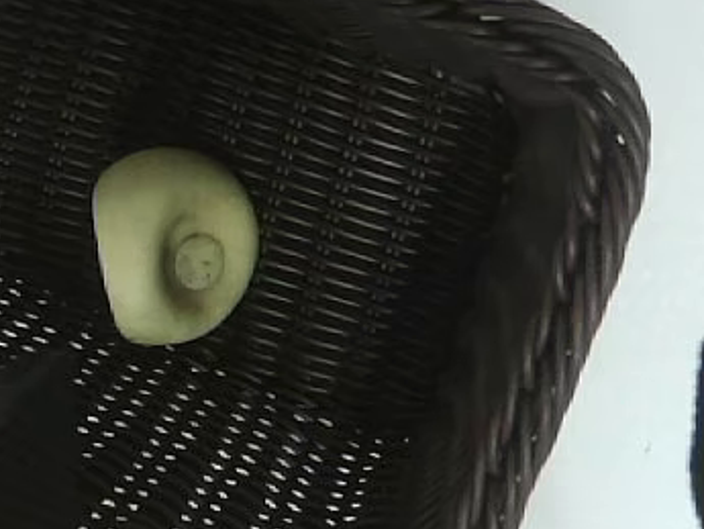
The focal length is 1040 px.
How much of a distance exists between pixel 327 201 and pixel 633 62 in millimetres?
107

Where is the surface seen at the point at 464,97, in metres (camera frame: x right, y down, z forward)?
(0.036, -0.053, 0.328)

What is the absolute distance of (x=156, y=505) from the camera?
0.315 metres

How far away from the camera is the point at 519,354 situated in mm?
240

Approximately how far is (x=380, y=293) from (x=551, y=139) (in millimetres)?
100

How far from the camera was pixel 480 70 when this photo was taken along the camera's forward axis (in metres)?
0.274

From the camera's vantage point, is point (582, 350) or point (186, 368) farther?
point (186, 368)

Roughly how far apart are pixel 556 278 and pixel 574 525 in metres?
0.139

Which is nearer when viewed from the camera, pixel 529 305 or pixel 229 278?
pixel 529 305

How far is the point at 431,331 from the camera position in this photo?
1.121 feet

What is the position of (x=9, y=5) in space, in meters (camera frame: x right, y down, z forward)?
(-0.119, -0.090, 0.358)

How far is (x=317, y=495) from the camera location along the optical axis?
335mm

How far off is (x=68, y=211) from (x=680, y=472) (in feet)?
0.718

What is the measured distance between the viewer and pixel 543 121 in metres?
0.273

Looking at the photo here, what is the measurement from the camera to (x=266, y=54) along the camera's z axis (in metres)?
0.340

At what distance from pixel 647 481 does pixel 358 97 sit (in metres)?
0.151

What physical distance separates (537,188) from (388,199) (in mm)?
75

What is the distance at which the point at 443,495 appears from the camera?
0.271 m

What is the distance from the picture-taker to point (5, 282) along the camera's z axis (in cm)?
37.2

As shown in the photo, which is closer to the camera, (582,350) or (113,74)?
(582,350)

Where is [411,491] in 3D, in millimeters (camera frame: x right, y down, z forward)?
(17, 66, 315)
